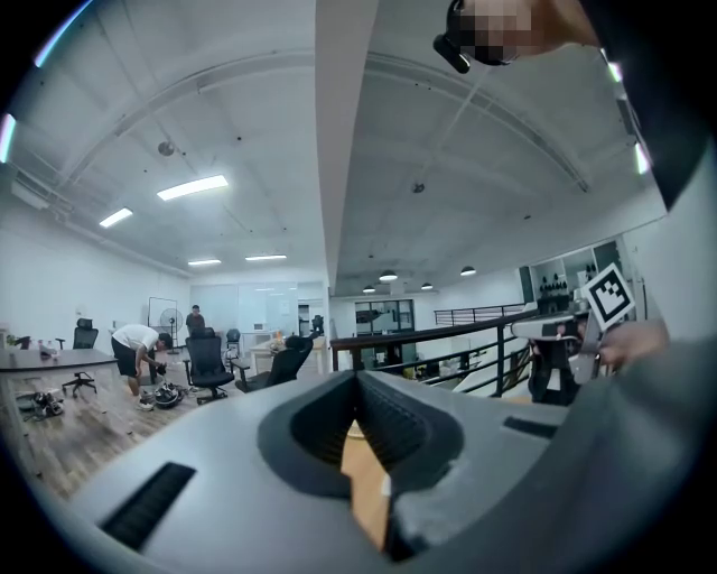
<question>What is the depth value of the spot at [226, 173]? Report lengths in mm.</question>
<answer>2166 mm.</answer>
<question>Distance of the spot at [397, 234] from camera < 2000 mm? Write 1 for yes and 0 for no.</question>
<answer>0</answer>
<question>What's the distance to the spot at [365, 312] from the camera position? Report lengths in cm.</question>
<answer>712.8 cm.</answer>
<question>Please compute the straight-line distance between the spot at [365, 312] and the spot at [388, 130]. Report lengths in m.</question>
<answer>6.211 m.</answer>
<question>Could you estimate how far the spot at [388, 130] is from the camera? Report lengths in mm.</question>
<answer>1835 mm.</answer>
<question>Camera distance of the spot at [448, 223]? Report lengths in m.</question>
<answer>4.135 m.</answer>
